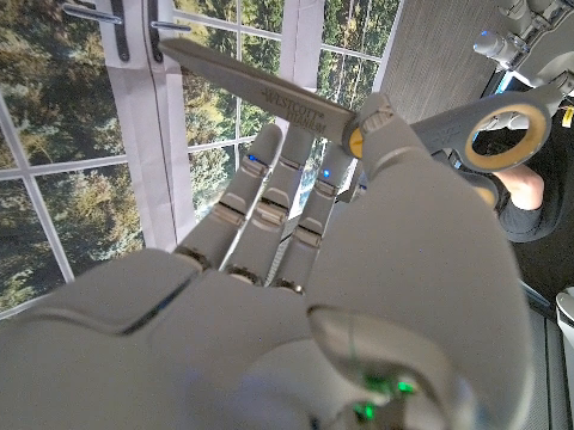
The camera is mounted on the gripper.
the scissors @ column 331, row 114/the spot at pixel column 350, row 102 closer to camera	the scissors @ column 331, row 114
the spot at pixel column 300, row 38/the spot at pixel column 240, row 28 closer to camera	the spot at pixel column 240, row 28
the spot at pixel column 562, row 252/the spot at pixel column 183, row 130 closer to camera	the spot at pixel column 183, row 130
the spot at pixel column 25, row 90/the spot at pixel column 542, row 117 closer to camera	the spot at pixel column 542, row 117
